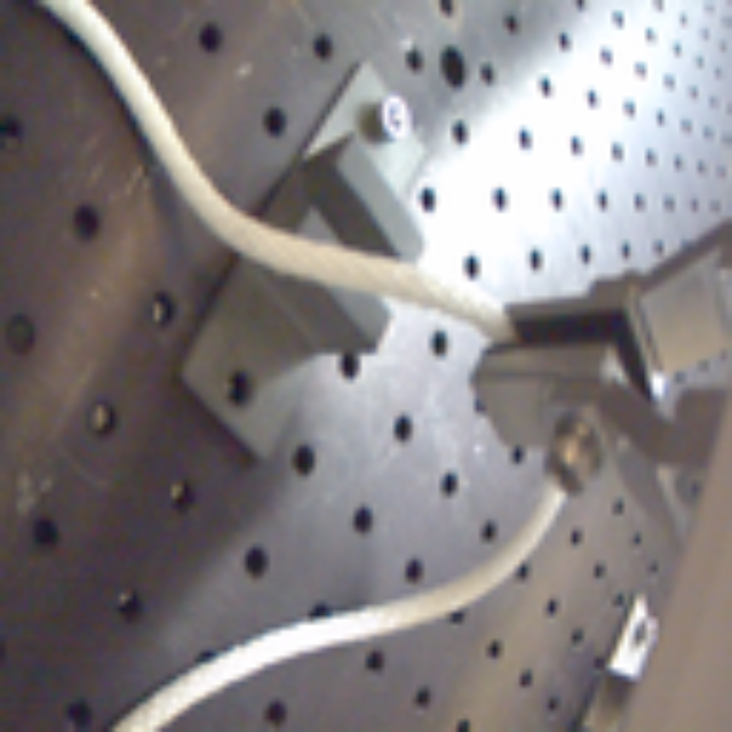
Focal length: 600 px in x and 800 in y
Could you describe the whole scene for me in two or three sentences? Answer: A slightly blurry close-up shows a metallic board covered in a grid of small dark holes, with a bright glare toward the upper right. A grey bracket is mounted near the middle, and more metal hardware sits at the right edge. Two lengths of off-white cord curve in from the left toward that hardware.
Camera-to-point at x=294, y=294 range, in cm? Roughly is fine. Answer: 15
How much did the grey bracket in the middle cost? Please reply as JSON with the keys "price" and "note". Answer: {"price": null, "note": "The photo doesn't show what the bracket cost, so I can't tell."}
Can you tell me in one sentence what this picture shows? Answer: It shows a metal surface dotted with rows of holes, with grey metal brackets fixed to it and pale cords running across it.
